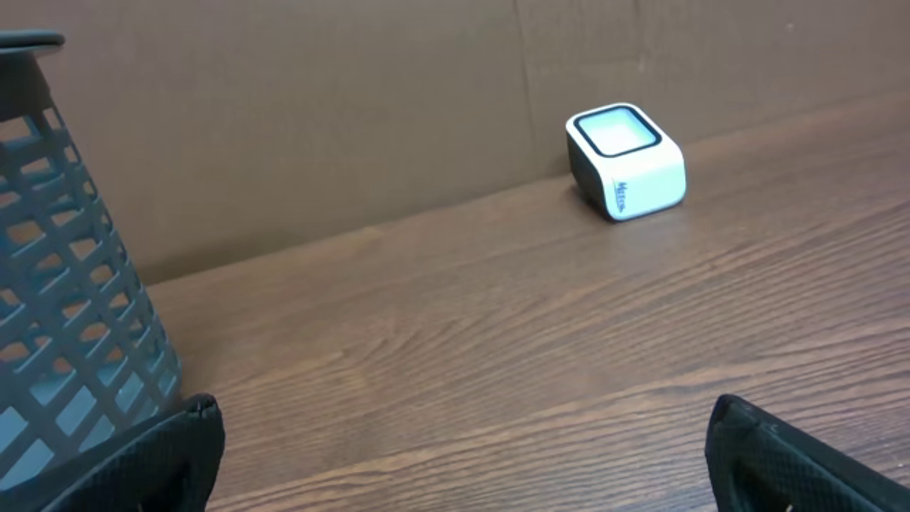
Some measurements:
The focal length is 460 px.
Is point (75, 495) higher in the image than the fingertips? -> no
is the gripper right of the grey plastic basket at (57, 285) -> yes
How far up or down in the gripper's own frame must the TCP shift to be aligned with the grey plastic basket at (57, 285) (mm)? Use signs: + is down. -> 53
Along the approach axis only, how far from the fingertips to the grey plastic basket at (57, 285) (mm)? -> 149
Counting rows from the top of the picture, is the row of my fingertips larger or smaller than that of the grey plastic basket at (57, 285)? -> larger
